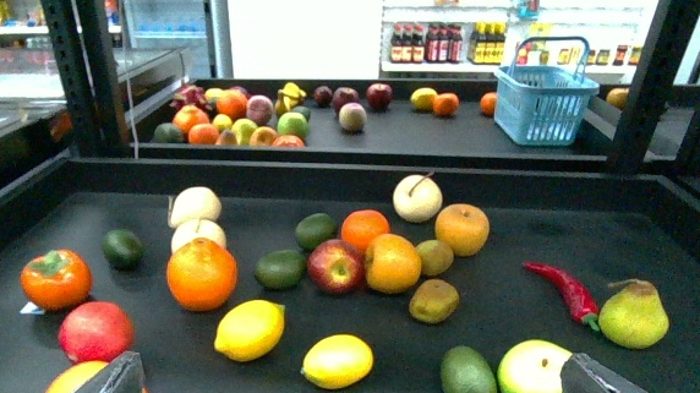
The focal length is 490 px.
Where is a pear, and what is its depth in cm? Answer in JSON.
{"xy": [633, 315], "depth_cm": 63.3}
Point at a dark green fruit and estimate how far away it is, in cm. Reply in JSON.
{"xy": [468, 382], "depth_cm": 55.8}
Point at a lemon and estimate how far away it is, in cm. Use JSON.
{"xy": [335, 359], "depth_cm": 59.1}
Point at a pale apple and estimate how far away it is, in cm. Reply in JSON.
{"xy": [417, 198], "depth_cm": 95.2}
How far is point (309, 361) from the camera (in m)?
0.597
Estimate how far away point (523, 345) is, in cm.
58.6
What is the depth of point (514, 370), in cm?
55.4
